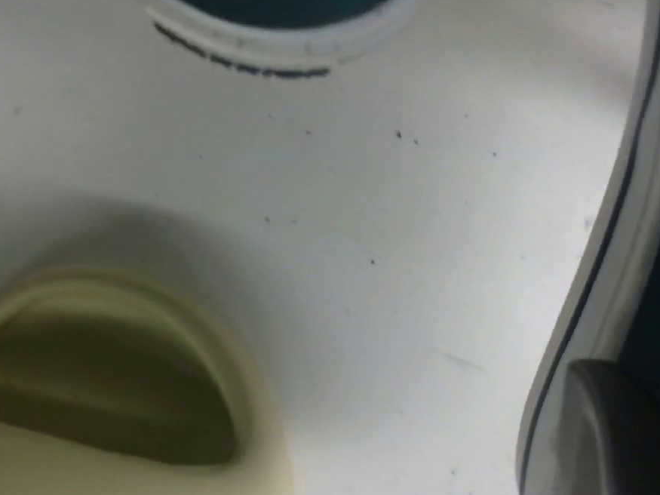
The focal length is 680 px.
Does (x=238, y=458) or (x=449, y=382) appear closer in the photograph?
(x=238, y=458)

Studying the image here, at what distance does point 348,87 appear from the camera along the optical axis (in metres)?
0.22

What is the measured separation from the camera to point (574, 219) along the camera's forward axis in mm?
227

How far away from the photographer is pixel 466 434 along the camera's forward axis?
22.7 cm

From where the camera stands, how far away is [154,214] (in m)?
0.21

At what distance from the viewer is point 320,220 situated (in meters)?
0.22

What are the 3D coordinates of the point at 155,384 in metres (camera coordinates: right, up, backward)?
(-0.050, -0.039, -0.196)

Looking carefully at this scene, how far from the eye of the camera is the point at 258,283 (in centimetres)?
21.9

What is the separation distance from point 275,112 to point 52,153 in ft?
0.23

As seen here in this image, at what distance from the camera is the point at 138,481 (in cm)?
17.2

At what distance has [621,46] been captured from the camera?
22.6cm

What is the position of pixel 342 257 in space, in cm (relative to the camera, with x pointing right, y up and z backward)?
(0.4, -0.3, -22.1)

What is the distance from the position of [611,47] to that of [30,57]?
18.4 centimetres

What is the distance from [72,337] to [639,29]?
20.2cm

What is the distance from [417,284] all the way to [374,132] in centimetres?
5.1

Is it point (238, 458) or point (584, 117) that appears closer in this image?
point (238, 458)

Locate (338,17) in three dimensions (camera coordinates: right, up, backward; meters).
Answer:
(0.003, 0.072, -0.215)

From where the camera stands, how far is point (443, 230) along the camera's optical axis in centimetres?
22.4

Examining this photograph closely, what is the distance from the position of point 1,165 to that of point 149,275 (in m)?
0.06

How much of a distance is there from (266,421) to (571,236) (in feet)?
0.38
